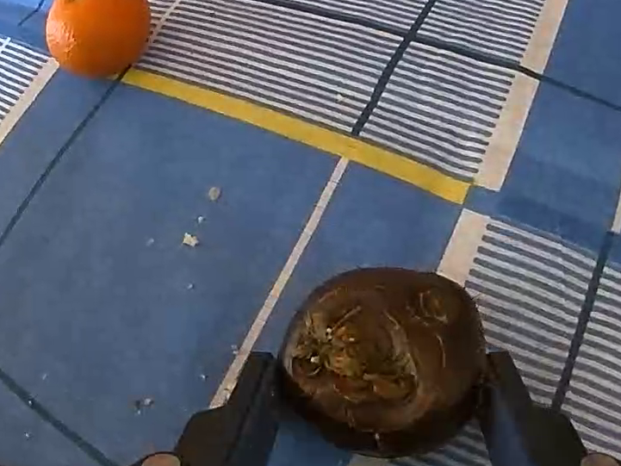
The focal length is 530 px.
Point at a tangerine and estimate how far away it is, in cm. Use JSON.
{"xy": [97, 22], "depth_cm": 15.0}
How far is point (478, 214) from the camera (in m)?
0.14
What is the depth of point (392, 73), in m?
0.16
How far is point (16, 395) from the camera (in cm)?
12.4
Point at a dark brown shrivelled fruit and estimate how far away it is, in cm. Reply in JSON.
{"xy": [384, 360], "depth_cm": 10.5}
